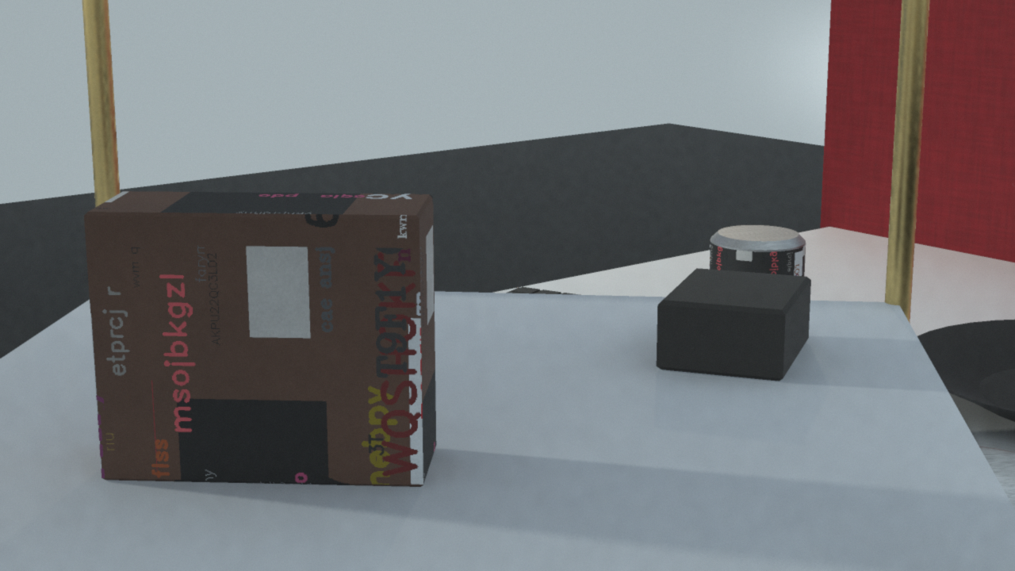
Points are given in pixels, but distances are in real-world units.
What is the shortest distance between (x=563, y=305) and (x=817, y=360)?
0.107 metres

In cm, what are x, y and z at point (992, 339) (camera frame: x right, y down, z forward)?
(34.1, 3.8, 108.9)

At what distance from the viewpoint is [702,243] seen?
469.2 cm

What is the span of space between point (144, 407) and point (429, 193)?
515.6cm

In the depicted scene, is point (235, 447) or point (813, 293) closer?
point (235, 447)

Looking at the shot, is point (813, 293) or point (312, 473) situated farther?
point (813, 293)

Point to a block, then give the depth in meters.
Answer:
(733, 323), 0.475 meters

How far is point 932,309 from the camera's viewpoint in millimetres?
1235

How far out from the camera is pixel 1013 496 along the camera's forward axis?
81.9cm

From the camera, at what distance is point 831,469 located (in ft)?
1.315

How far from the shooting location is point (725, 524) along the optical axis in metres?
0.365

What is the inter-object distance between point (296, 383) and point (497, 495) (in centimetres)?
5.7

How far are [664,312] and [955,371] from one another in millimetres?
612

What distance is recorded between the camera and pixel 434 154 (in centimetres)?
640.5

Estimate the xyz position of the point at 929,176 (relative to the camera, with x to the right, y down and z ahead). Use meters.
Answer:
(0.397, -0.103, 1.455)

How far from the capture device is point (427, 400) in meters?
0.393

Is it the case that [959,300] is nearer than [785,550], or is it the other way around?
[785,550]

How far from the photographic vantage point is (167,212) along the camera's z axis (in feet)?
1.235
